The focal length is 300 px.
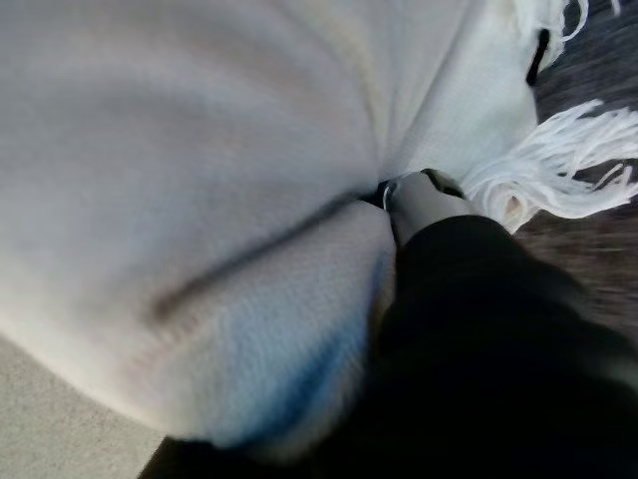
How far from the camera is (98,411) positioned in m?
0.334

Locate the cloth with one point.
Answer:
[199, 150]
